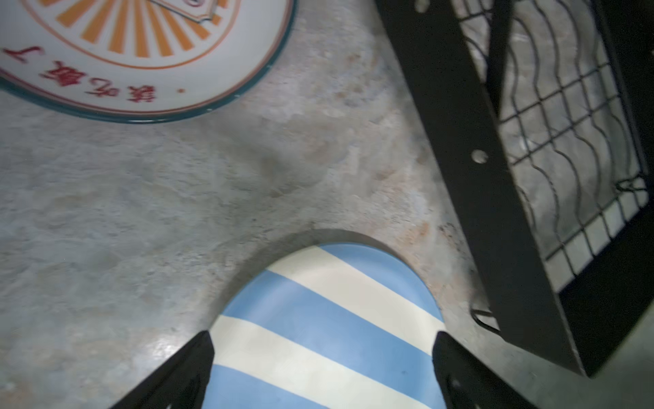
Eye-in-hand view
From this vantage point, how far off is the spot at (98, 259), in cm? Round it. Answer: 14cm
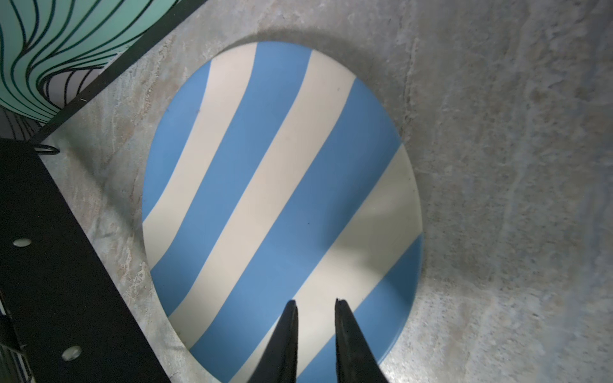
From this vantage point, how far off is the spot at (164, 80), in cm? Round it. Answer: 18cm
